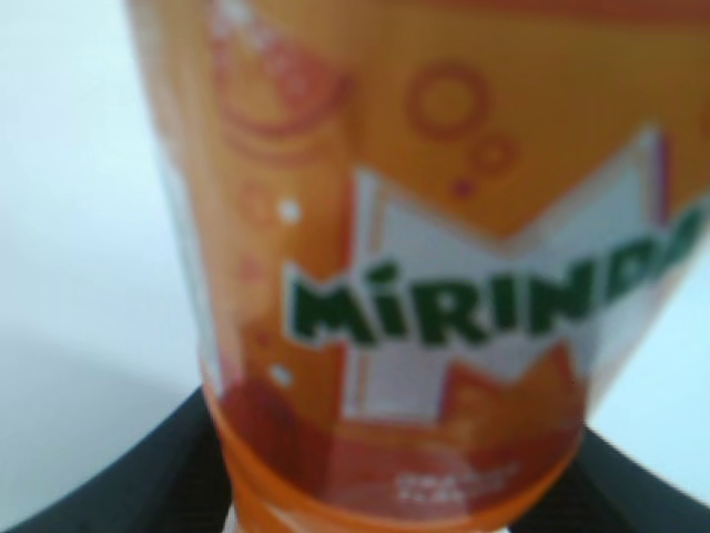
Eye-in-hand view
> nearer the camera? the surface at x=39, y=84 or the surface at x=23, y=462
The surface at x=23, y=462.
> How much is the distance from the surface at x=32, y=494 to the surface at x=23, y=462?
1.1 centimetres.
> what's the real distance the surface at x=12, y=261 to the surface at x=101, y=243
3.2 centimetres.
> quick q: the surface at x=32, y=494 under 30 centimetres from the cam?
Yes.
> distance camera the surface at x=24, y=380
18.0 centimetres.
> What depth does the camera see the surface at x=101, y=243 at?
22.3 centimetres.
